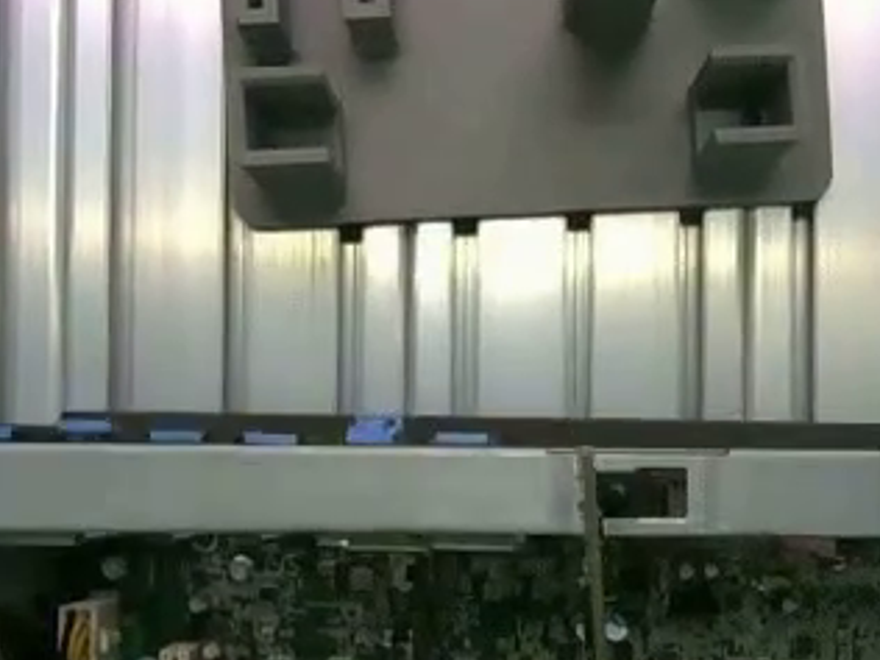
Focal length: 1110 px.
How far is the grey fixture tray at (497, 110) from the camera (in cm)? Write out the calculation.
Real size ≈ 20.3 cm
Edge pixels: (223, 14), (822, 3)
Size in the image = √((822 − 223)² + (14 − 3)²) = 599 px
Distance from the camera = focal length × real size ÷ size in the image = 1110 × 20.3 ÷ 599 = 37.6 cm
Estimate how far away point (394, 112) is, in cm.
37.7
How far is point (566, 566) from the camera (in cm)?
36.6
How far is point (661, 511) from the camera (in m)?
0.22
